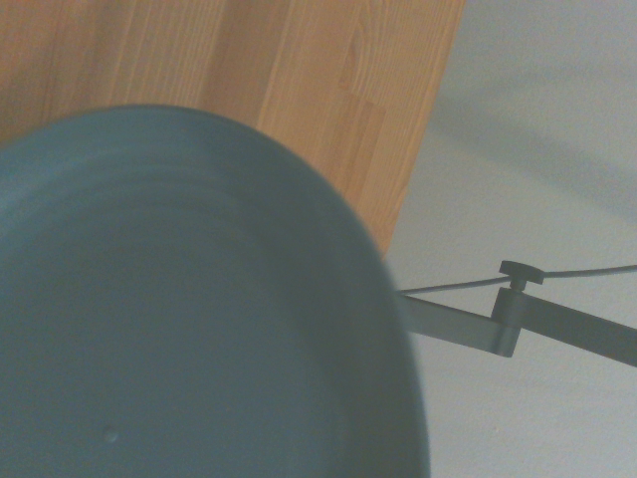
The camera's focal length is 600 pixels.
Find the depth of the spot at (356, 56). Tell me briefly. Close to 33.5 centimeters.
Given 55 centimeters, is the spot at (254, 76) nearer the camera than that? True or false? True.
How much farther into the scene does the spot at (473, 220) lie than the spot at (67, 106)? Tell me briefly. 47.2 centimeters behind.
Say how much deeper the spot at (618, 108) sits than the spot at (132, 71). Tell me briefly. Estimated 38.3 centimeters.
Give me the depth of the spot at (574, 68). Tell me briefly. 66.9 centimeters.
